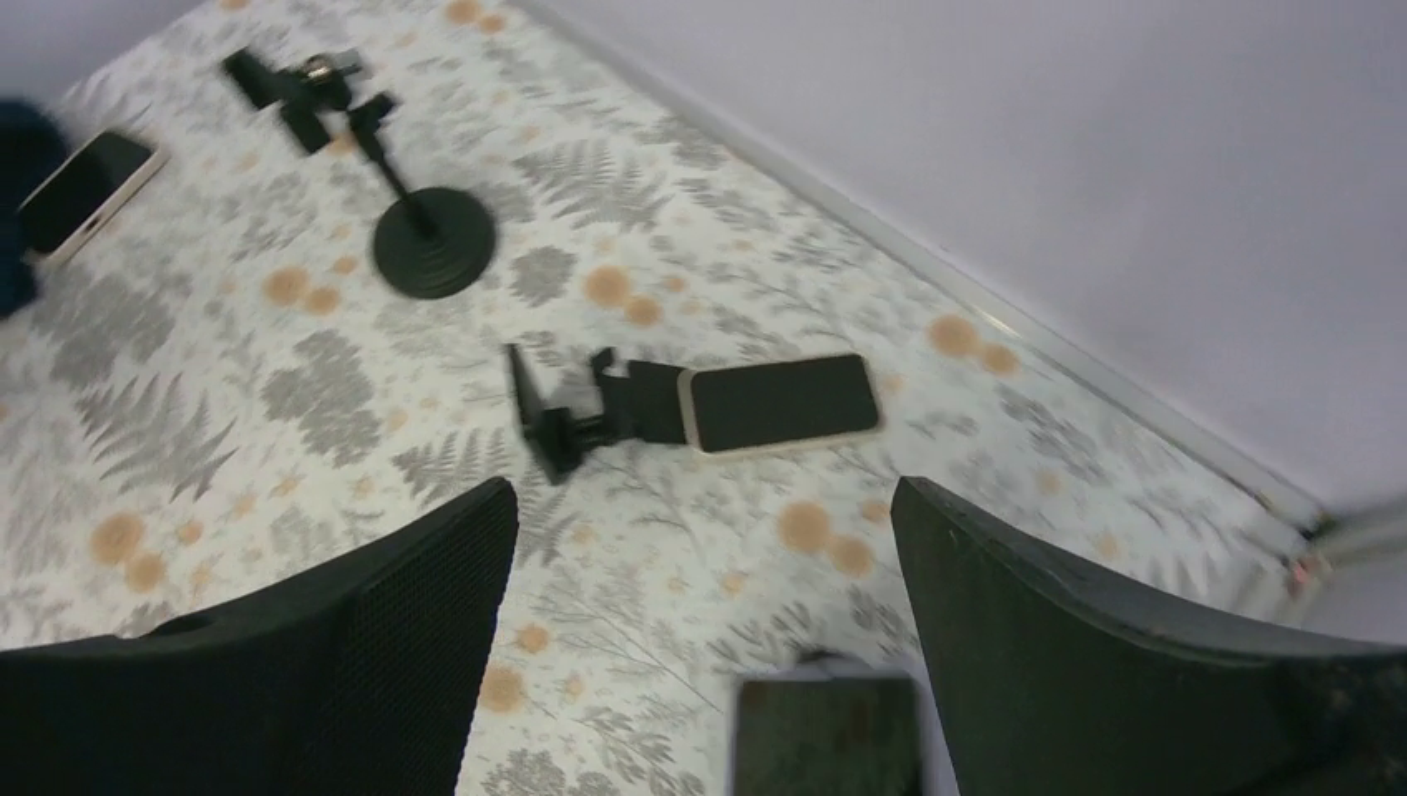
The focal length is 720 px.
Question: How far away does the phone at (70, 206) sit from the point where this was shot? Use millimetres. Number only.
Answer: 660

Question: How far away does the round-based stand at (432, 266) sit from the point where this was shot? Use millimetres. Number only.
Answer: 614

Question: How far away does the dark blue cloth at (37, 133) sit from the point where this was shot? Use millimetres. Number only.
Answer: 658

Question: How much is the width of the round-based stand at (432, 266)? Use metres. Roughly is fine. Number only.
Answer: 0.11

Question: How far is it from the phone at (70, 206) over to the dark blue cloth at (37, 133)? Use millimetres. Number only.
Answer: 72

